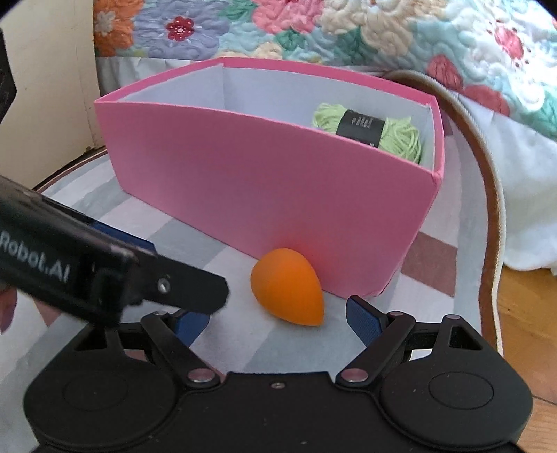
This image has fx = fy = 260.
- A list of the two items meant to run from right to left was accidentally written left to right. Which item heads that mistaken list, the orange teardrop sponge or the green yarn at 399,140?
- the orange teardrop sponge
- Suppose the robot's fingers can barely span the orange teardrop sponge. Would they span the pink box at 217,144?
- no
- If a claw at its widest opening fit the orange teardrop sponge with no room to spare, could it pick up the pink box at 217,144?
- no
- Which of the green yarn or the orange teardrop sponge would a right-to-left scan of the image pass over second?
- the orange teardrop sponge
- With y growing downward, would a filter keeping objects whose y is smaller than the y of the orange teardrop sponge keep the green yarn?
- yes
